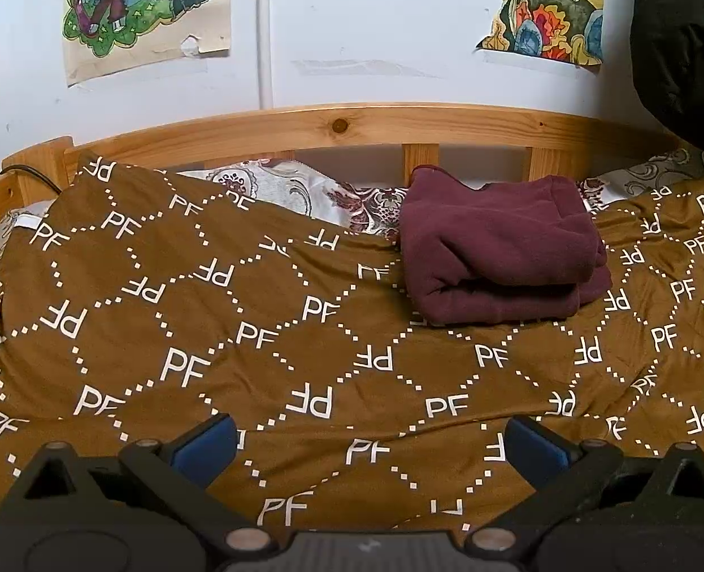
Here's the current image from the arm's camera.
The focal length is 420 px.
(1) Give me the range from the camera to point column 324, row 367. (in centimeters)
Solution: Looks like 34.0 cm.
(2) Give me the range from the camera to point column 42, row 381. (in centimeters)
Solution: Looks like 23.9 cm.
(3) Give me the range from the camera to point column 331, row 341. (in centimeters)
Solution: Looks like 37.1 cm.
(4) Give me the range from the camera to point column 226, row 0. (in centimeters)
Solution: Looks like 47.6 cm.
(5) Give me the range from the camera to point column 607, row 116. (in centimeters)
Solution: Looks like 61.2 cm.
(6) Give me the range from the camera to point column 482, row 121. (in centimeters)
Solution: Looks like 53.9 cm.
